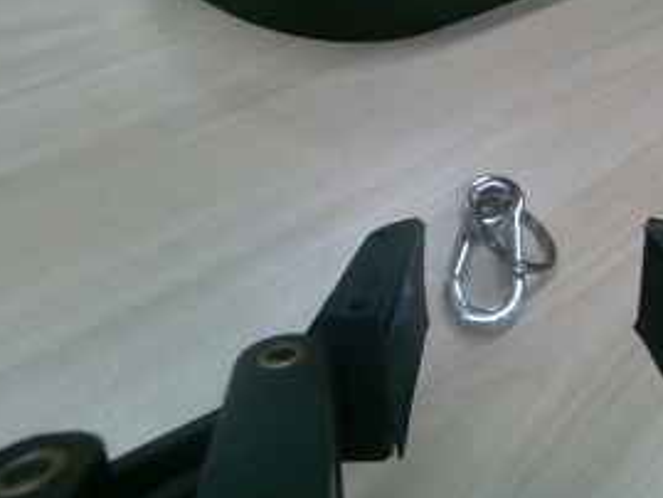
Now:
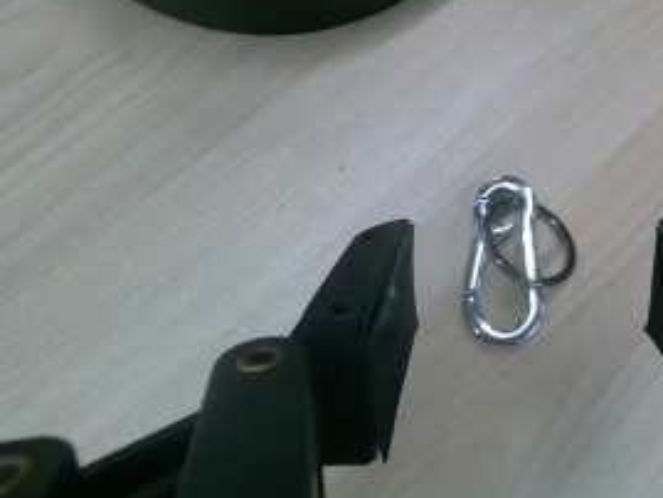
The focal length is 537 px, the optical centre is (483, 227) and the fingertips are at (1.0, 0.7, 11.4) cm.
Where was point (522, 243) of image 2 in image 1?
[510, 232]
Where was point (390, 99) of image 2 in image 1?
[400, 104]
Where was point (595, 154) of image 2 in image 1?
[578, 178]
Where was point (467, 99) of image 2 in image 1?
[467, 117]
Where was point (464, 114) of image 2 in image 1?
[464, 127]
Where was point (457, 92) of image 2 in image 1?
[459, 110]
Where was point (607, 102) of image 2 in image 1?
[591, 140]
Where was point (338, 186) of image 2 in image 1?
[343, 163]
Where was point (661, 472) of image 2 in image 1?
[639, 474]
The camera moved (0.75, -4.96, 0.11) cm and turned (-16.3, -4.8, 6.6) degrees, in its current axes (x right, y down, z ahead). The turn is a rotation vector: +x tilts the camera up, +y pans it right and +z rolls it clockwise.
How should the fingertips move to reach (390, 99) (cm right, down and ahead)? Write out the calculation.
In image 1: (400, 104)
Lens distortion: small
With the camera's turn undone = (400, 104) rotated by (16.3, 4.8, -6.6) degrees = (415, -61)
Disparity in y = -61 − 99 = -160 px
Pixels from centre = -61 − 227 = -288 px
Depth = (focal length × move down − pixels from centre × move ahead) / disparity = (537 × (-4.96) − (-288) × 0.11) / (-160) = (-2663.52 − (-31.68)) / (-160) = -2631.84 / (-160) = 16.4 cm
Right of the camera = (x − centre x) × depth / focal length = (390 − 483) × 16.4 / 537 = -2.8 cm
Down from the camera = (y − centre y) × depth / focal length = (99 − 227) × 16.4 / 537 = -3.9 cm
Offset = (right, down, depth) − fingertips = (-2.8, -3.9, 16.4) − (1.0, 0.7, 11.4) = (-3.8, -4.6, 5.0) cm
Between the fingers? no
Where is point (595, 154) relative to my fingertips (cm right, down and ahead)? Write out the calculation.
In image 1: (578, 178)
Lens distortion: small
With the camera's turn undone = (578, 178) rotated by (16.3, 4.8, -6.6) degrees = (618, -2)
Disparity in y = -2 − 154 = -156 px
Pixels from centre = -2 − 227 = -229 px
Depth = (focal length × move down − pixels from centre × move ahead) / disparity = (537 × (-4.96) − (-229) × 0.11) / (-156) = (-2663.52 − (-25.19)) / (-156) = -2638.33 / (-156) = 16.9 cm
Right of the camera = (x − centre x) × depth / focal length = (595 − 483) × 16.9 / 537 = 3.5 cm
Down from the camera = (y − centre y) × depth / focal length = (154 − 227) × 16.9 / 537 = -2.3 cm
Offset = (right, down, depth) − fingertips = (3.5, -2.3, 16.9) − (1.0, 0.7, 11.4) = (2.5, -3.0, 5.5) cm
Between the fingers? no
